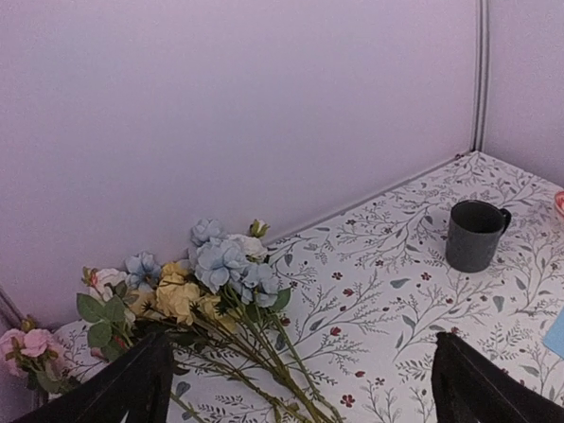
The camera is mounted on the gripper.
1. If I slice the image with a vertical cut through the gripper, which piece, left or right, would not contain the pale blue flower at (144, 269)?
right
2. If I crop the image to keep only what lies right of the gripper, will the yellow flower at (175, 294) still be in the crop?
no
